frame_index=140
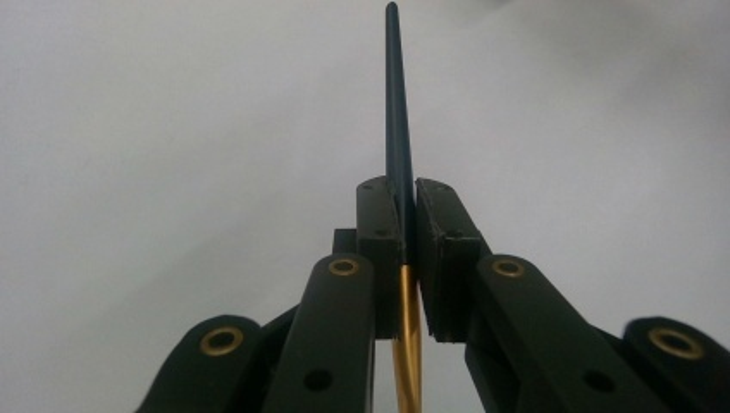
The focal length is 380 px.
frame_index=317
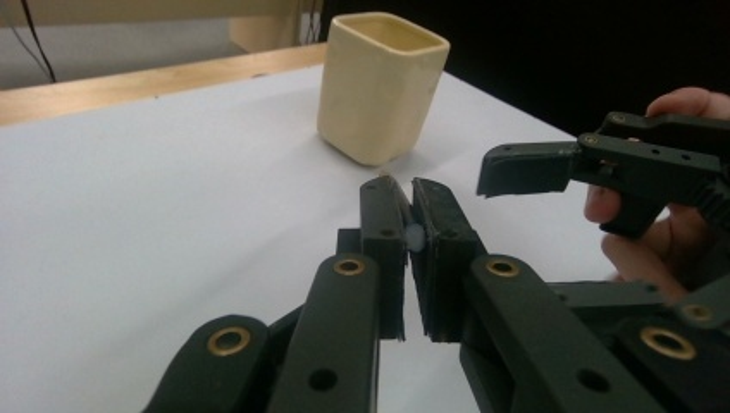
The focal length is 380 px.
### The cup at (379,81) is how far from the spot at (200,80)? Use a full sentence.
The real-world distance between the spot at (200,80) and the cup at (379,81) is approximately 26.4 centimeters.

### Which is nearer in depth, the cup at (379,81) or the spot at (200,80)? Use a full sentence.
Looking at the cup at (379,81) and the spot at (200,80), the camera sits closer to the cup at (379,81).

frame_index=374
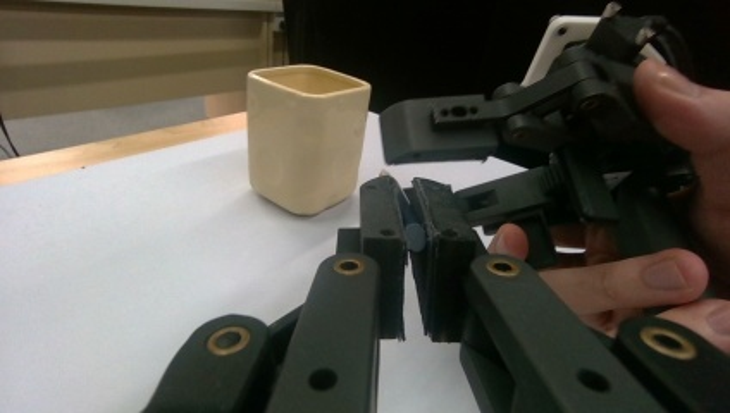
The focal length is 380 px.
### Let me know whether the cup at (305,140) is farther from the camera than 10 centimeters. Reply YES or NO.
YES

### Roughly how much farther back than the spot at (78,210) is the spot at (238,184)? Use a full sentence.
The distance from the camera to the spot at (238,184) exceeds that to the spot at (78,210) by 6.6 centimeters.

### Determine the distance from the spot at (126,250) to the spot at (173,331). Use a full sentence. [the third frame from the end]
As the crow flies, the spot at (126,250) to the spot at (173,331) is 4.5 centimeters.

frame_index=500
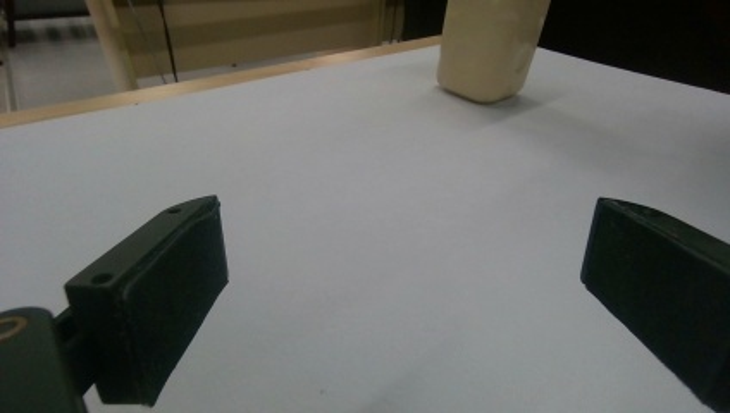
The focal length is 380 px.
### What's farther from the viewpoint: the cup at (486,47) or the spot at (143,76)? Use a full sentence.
Of the cup at (486,47) and the spot at (143,76), the more remote from the camera is the spot at (143,76).

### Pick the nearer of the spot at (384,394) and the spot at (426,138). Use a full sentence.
Weighing the spot at (384,394) against the spot at (426,138) for camera distance, the nearer is the spot at (384,394).

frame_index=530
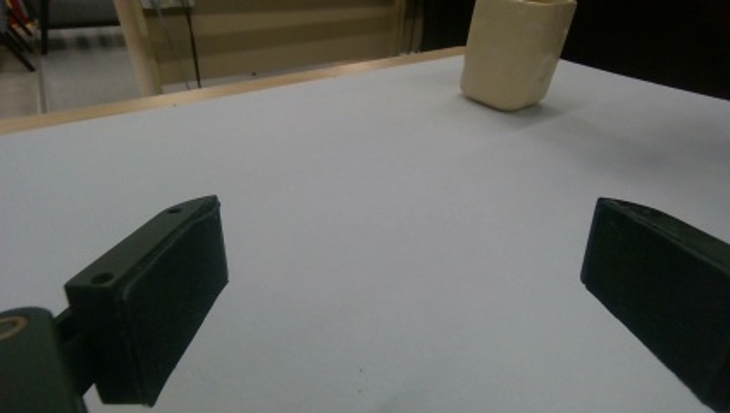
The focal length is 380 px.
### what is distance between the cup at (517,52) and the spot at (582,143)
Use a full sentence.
Measured in 3D, the distance from the cup at (517,52) to the spot at (582,143) is 11.3 centimeters.

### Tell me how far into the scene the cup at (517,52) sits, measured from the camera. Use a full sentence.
From the lens, the cup at (517,52) is about 37.9 centimeters away.

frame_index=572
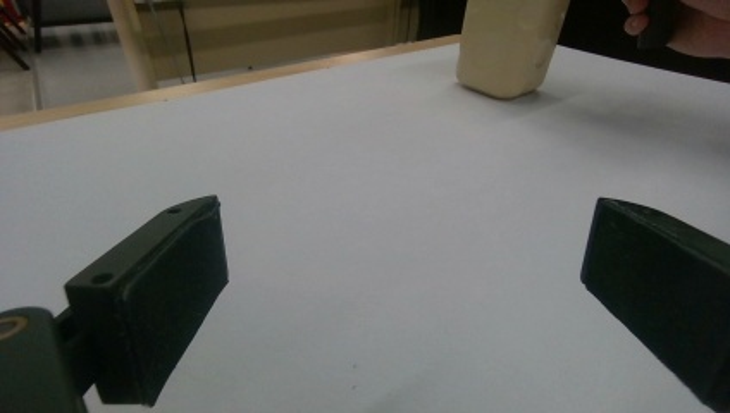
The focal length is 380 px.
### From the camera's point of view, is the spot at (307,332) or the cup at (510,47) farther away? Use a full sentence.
Of the cup at (510,47) and the spot at (307,332), the camera is farther from the cup at (510,47).

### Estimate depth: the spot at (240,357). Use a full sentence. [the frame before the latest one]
From where the picture was taken, the spot at (240,357) is about 16.6 centimeters away.

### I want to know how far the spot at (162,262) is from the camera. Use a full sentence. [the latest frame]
Measured from the camera, the spot at (162,262) is 6.9 centimeters away.

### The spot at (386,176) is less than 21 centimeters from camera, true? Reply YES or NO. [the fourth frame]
NO

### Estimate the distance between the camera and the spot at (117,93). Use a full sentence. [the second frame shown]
The estimated depth of the spot at (117,93) from the camera is 38.9 centimeters.

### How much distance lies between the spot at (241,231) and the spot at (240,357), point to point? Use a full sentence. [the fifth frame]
The segment joining the spot at (241,231) and the spot at (240,357) has a length of 8.8 centimeters.

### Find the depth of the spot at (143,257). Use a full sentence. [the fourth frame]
The spot at (143,257) appears at a camera distance of 6.7 centimeters.

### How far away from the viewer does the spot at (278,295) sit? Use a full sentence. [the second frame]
In camera coordinates, the spot at (278,295) has a depth of 23.2 centimeters.

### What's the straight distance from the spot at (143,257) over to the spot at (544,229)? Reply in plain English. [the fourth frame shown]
Straight-line distance, the spot at (143,257) to the spot at (544,229): 24.1 centimeters.

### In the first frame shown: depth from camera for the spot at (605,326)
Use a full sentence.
In camera coordinates, the spot at (605,326) has a depth of 17.8 centimeters.

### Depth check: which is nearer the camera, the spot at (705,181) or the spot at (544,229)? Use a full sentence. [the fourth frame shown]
Between the spot at (544,229) and the spot at (705,181), the nearer to the camera turns out to be the spot at (544,229).

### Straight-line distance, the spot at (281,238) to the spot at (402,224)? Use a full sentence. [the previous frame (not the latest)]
Measured in 3D, the distance from the spot at (281,238) to the spot at (402,224) is 7.9 centimeters.

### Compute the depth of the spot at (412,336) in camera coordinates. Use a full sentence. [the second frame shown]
The spot at (412,336) appears at a camera distance of 23.1 centimeters.

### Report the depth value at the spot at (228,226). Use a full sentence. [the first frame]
Along the camera's viewing axis, the spot at (228,226) is 18.2 centimeters out.

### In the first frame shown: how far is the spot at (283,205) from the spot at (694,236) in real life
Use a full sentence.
The spot at (283,205) lies at a distance from the spot at (694,236) of about 22.2 centimeters.

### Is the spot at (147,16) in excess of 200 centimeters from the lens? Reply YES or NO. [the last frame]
NO

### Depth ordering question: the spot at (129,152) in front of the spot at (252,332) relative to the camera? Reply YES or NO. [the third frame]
NO

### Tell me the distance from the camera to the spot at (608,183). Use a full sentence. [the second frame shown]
The spot at (608,183) appears at a camera distance of 15.8 centimeters.

